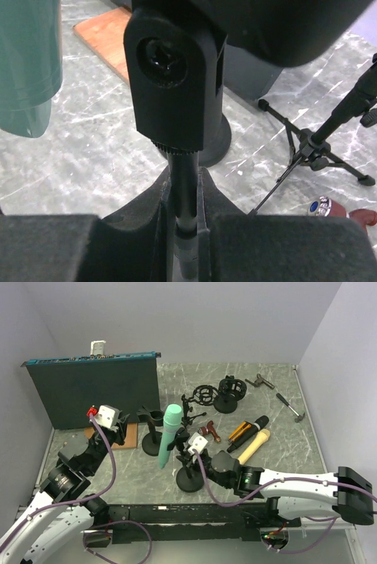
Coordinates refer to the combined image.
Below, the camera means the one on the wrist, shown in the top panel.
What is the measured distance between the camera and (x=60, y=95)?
0.39 m

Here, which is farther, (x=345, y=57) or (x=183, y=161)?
(x=345, y=57)

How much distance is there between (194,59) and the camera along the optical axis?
0.201ft

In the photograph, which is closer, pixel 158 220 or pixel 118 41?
pixel 158 220

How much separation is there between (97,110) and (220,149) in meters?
0.19

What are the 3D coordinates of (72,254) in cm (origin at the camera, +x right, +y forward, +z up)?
(-1.5, 3.3, -1.5)

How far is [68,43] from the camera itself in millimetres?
445

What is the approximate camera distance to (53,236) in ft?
0.11

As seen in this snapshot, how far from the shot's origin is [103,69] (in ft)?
1.38

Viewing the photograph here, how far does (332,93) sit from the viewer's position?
0.44 metres

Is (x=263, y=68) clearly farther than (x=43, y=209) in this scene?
Yes

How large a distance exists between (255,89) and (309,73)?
0.16m

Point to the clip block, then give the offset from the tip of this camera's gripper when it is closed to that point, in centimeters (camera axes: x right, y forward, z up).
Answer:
[172,77], offset (-0.3, -8.3, 3.5)

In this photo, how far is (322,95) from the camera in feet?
1.43

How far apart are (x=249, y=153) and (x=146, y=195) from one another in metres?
0.28

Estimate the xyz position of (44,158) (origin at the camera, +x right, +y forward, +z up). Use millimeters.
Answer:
(-185, 332, -23)

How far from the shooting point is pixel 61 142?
347mm

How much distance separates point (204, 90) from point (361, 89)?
0.21m
